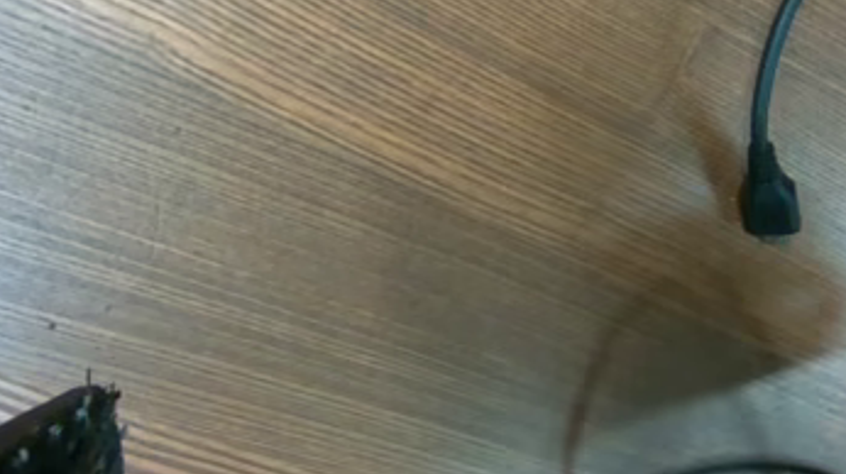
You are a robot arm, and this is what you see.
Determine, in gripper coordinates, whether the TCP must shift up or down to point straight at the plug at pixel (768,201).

Down.

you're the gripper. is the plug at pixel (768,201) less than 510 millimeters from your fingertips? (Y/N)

Y.

